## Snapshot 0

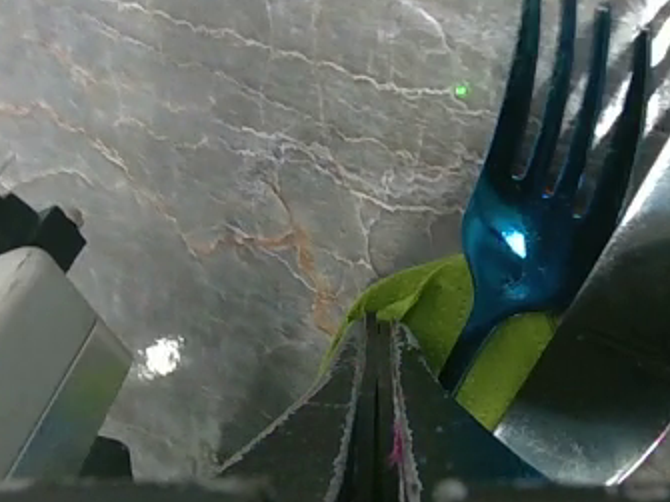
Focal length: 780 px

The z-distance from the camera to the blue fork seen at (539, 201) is 12.1 cm.
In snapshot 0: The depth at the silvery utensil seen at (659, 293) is 11.1 cm.
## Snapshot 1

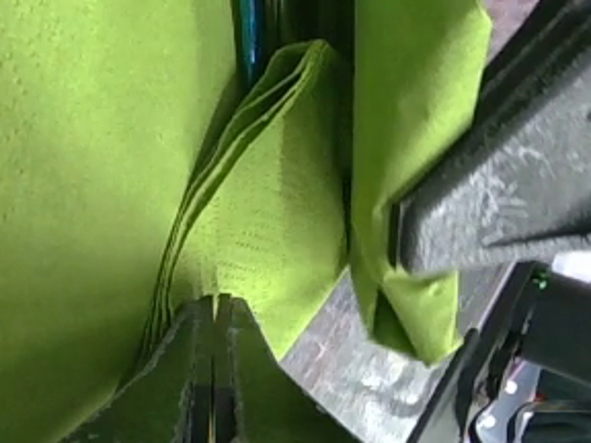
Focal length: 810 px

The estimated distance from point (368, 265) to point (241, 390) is 4.9 cm.
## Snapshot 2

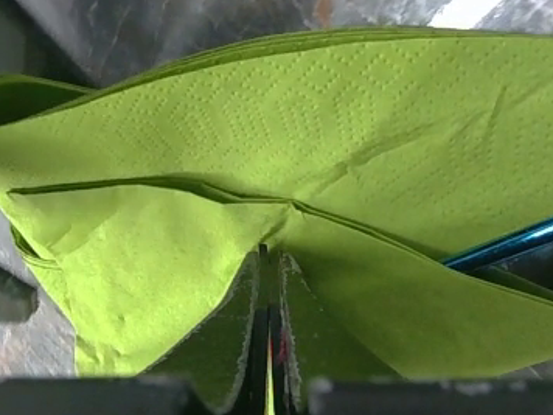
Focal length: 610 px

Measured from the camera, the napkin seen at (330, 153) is 13.0 cm away.
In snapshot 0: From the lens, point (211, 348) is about 19.9 cm away.
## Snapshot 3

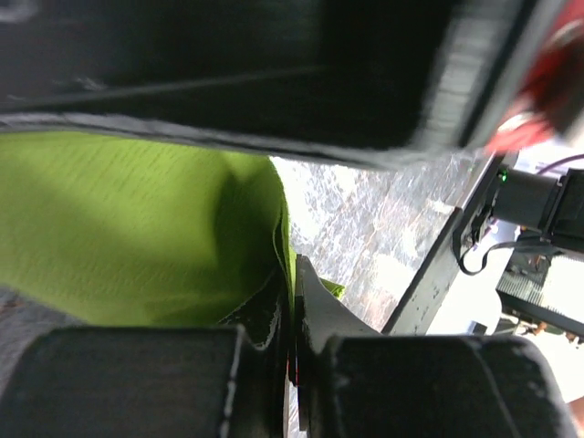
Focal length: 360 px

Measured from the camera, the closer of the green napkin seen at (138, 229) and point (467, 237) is the green napkin seen at (138, 229).
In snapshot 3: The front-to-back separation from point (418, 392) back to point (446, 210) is 30.8 cm.
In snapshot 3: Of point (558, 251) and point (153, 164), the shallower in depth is point (153, 164).
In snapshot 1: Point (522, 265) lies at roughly 54.0 cm from the camera.
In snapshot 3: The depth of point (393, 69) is 4.0 cm.
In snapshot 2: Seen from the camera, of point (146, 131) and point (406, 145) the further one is point (146, 131).
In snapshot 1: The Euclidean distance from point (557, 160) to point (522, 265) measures 42.4 cm.
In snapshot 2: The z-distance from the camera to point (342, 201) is 13.3 cm.
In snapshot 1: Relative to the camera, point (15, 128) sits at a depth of 9.4 cm.
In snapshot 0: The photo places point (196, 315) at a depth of 19.8 cm.
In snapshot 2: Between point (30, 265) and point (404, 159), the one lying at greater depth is point (30, 265).
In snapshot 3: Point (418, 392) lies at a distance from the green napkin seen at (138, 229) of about 9.0 cm.
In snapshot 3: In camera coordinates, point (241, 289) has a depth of 13.0 cm.
